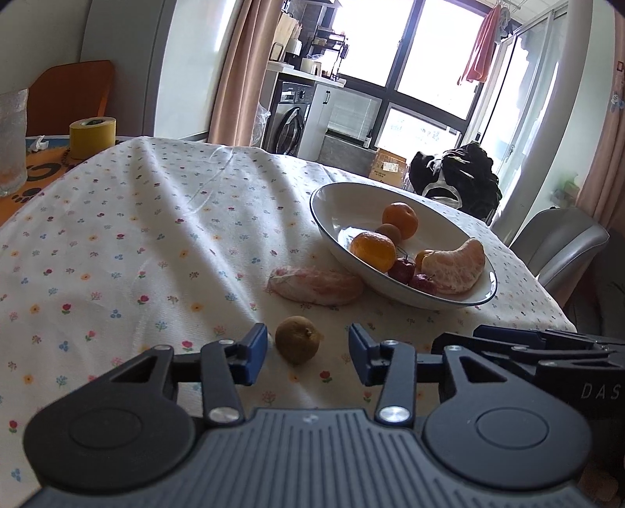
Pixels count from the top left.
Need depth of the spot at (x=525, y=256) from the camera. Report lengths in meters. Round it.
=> 1.01 meters
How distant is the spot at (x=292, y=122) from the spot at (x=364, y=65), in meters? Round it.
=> 1.31 meters
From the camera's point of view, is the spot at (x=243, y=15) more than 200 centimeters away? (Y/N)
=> N
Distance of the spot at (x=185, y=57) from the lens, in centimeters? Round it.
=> 71 centimeters
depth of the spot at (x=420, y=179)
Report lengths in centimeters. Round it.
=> 117 centimeters
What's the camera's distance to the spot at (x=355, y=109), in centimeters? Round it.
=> 257 centimeters
